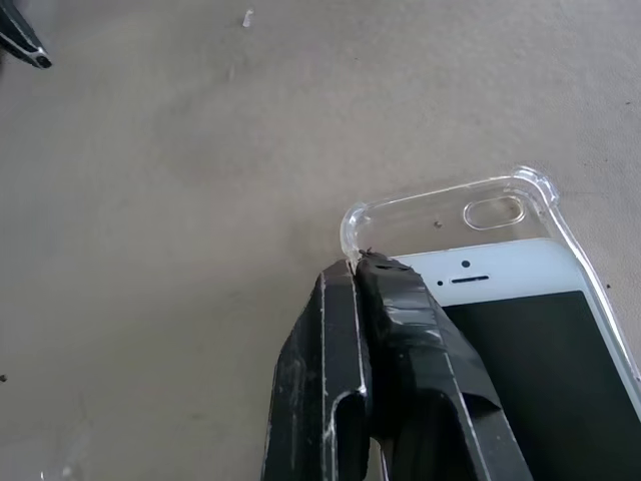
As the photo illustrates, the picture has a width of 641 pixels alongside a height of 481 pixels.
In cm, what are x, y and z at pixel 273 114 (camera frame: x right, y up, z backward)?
(-1.6, 4.7, -14.8)

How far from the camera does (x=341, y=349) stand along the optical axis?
0.202ft

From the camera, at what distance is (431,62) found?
0.14 m

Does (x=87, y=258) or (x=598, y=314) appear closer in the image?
(x=598, y=314)

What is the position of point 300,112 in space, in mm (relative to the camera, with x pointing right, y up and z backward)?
(-5, 47, -145)

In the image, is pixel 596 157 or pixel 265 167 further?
pixel 265 167

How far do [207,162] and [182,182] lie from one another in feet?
0.04

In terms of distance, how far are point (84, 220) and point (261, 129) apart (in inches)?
3.01

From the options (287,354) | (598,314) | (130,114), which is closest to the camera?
(287,354)

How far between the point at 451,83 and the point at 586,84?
39 millimetres

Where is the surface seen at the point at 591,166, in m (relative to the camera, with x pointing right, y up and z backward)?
(0.076, 0.020, -0.107)

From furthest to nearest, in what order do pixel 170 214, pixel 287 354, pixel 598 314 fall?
pixel 170 214
pixel 598 314
pixel 287 354

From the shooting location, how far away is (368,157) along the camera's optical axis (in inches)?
5.08

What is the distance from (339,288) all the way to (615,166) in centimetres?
8.6

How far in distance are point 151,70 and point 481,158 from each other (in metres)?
0.15

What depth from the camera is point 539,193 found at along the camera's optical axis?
109 millimetres

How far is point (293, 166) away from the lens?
136 mm

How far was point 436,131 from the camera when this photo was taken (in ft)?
0.41

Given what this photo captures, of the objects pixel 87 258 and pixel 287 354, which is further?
pixel 87 258

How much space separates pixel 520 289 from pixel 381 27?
11.2cm

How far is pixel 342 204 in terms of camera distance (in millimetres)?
124

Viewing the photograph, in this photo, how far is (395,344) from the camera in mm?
61

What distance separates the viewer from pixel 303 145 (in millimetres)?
138
